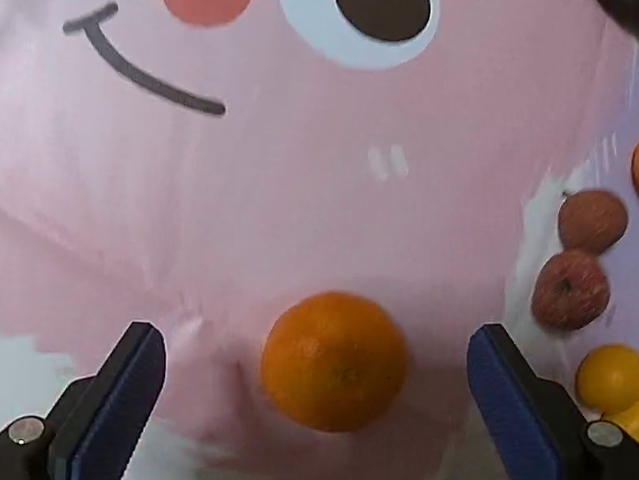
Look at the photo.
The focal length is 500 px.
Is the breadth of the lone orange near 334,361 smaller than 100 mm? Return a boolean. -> True
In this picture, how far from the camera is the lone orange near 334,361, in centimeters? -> About 14 cm.
